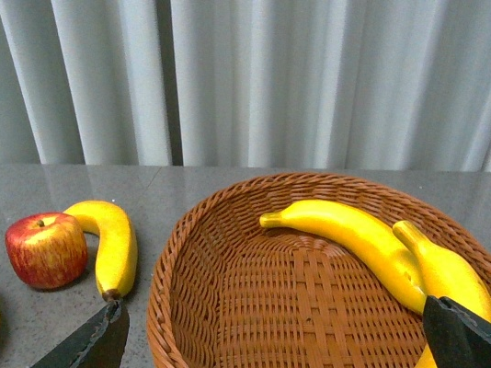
Getting the TCP in line with the basket @ (x=280, y=340) takes 1.1 inches right and 5.9 inches down.
Measured along the approach axis, the fingertips are short of the apple @ (x=45, y=243) by 7.8 inches.
The left/right gap between the gripper fingers and the apple @ (x=45, y=243) measures 7.1 inches left.
